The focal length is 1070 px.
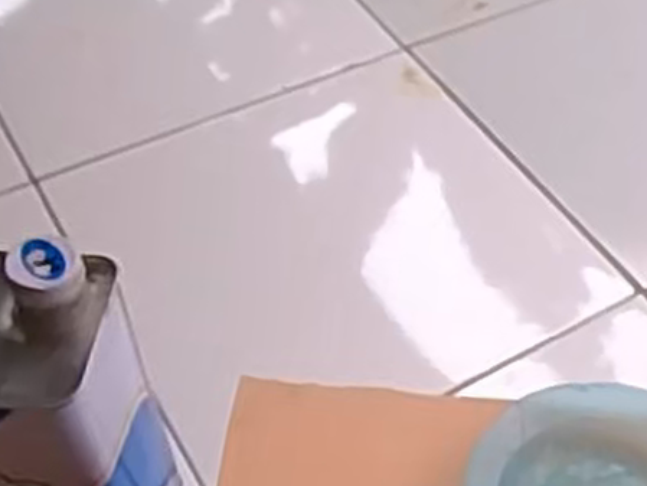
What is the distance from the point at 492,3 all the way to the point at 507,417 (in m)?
0.756

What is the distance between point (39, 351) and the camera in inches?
23.81

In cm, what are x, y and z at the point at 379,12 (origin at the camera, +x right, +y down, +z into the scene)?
(6.4, -25.0, 116.4)

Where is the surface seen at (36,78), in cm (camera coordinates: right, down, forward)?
(-46.7, -27.3, 187.0)

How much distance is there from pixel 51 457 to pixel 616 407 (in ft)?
1.010

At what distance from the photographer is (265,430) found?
1.752 ft

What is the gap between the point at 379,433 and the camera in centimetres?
54.5

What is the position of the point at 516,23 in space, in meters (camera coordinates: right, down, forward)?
(0.216, -0.242, 1.168)

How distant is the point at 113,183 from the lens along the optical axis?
3.288 ft

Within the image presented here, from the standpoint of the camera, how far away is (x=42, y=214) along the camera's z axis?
979 mm

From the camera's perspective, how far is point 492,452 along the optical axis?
1.642 feet

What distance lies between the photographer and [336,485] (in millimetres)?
532

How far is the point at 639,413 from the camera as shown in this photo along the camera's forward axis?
1.688 ft

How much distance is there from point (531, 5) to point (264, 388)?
75.1 centimetres

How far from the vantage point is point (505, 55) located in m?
1.177
